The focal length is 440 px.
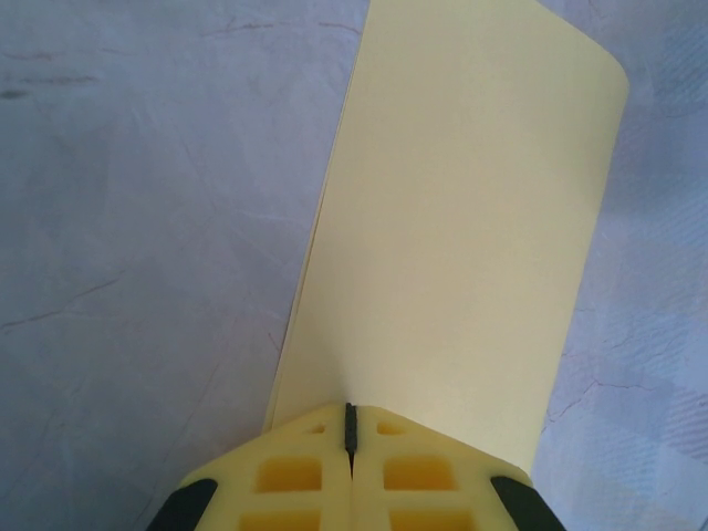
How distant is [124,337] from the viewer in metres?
0.064

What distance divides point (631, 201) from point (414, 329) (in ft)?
0.400

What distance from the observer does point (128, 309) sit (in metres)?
0.063

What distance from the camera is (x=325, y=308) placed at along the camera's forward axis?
0.280 ft

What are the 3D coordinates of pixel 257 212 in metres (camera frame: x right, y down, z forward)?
(-0.015, -0.009, 0.073)

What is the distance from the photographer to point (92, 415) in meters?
0.063

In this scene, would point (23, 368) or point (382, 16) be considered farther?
point (382, 16)

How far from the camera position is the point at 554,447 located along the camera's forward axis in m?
0.170

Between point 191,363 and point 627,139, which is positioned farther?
point 627,139

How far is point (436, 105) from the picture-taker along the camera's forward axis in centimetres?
9.3

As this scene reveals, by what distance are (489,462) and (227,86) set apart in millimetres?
70

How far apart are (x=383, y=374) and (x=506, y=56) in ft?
0.266

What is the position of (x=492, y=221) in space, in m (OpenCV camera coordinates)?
(0.038, -0.012, 0.114)

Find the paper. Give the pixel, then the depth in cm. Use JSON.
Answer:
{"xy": [454, 232], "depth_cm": 10.5}

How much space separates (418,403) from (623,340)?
0.135 m

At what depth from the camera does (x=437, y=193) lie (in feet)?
0.324

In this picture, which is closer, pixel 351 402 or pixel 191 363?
pixel 191 363

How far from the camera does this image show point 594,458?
20.1cm
